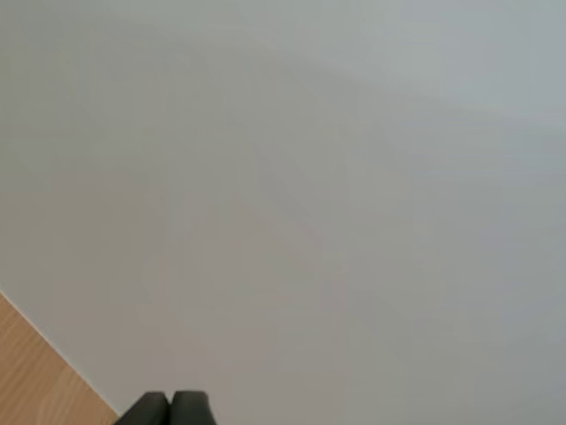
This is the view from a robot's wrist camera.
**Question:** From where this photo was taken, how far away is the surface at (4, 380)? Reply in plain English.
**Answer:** The distance from the camera to the surface at (4, 380) is 342 mm.

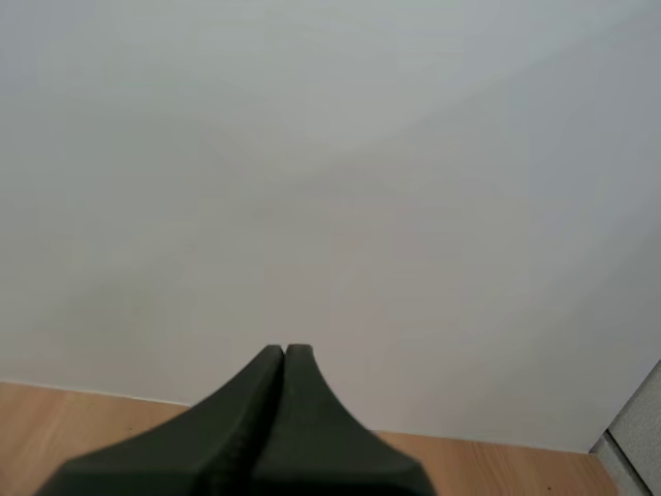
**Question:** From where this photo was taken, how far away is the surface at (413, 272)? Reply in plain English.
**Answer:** The distance from the camera to the surface at (413, 272) is 386 mm.

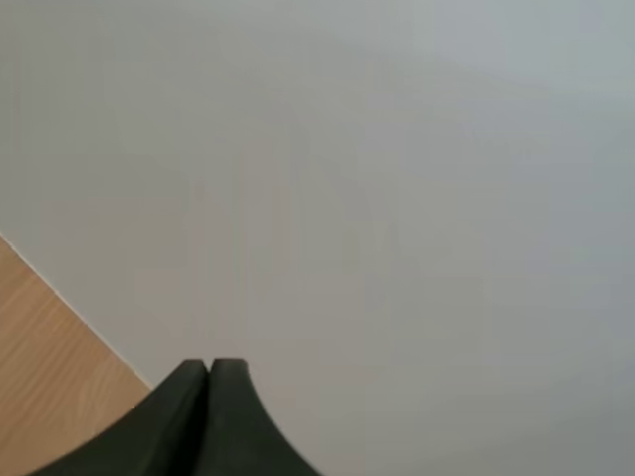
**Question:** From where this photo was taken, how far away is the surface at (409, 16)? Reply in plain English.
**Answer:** The distance from the camera to the surface at (409, 16) is 365 mm.

